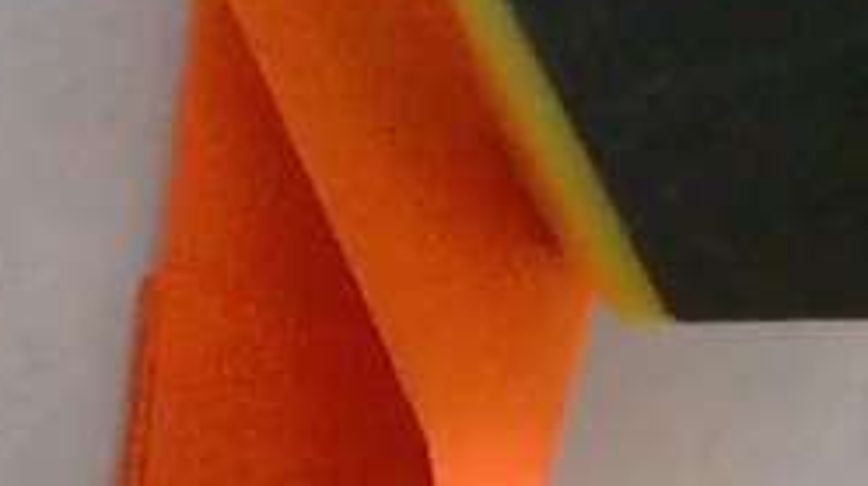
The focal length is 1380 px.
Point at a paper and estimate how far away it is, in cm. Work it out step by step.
Position in the image: (337, 368)
Edge pixels: (133, 359), (559, 421)
Size in pixels = √((559 - 133)² + (421 - 359)²) = 430 px
Real size ≈ 4.3 cm
Distance = focal length × real size / size in pixels = 1380 × 4.3 / 430 = 13.8 cm
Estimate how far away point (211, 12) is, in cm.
13.3
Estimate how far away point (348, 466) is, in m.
0.13
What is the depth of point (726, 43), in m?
0.09
